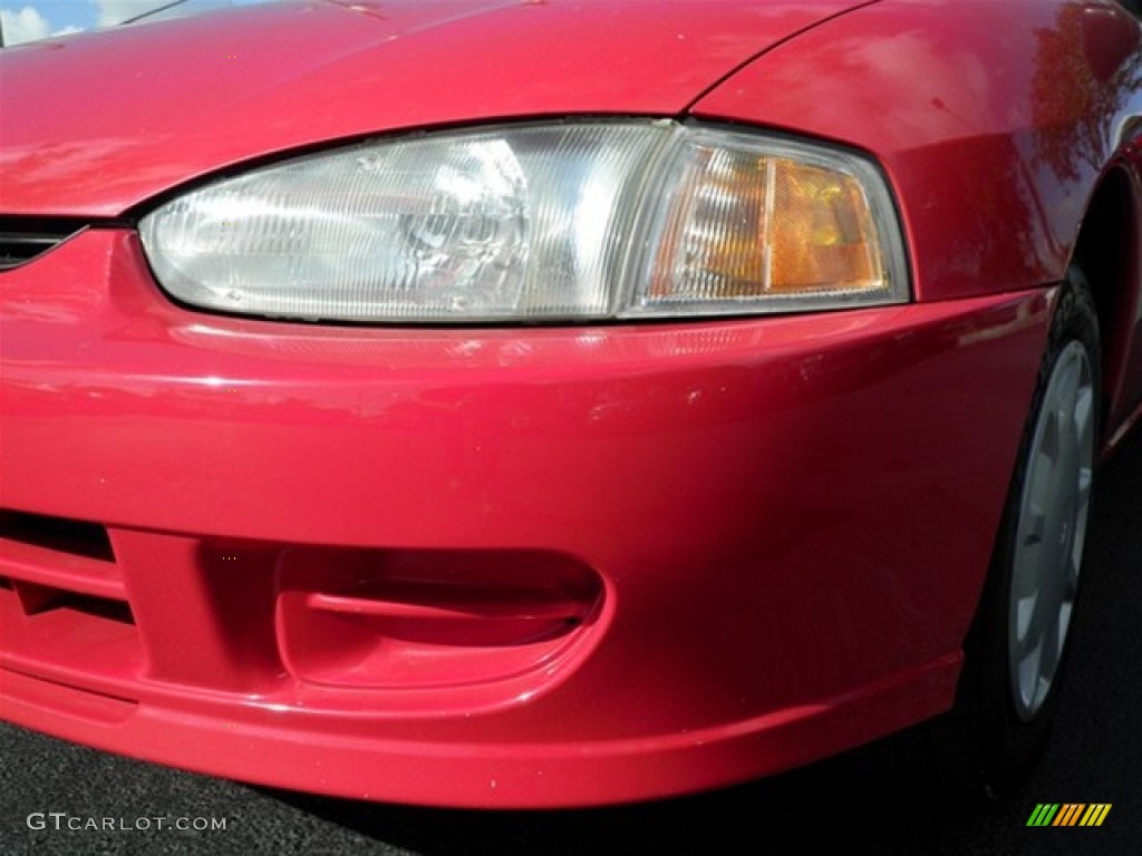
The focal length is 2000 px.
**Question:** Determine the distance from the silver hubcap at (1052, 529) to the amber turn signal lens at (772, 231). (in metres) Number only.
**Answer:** 0.54

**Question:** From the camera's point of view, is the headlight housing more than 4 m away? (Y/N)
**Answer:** N

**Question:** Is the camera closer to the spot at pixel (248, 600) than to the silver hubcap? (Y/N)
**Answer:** Y

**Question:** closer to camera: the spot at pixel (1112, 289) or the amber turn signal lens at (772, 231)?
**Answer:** amber turn signal lens at (772, 231)

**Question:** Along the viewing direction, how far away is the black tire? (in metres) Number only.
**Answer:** 1.79

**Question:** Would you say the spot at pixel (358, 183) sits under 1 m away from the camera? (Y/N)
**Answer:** N

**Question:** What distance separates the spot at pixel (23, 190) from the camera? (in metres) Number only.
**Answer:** 1.68

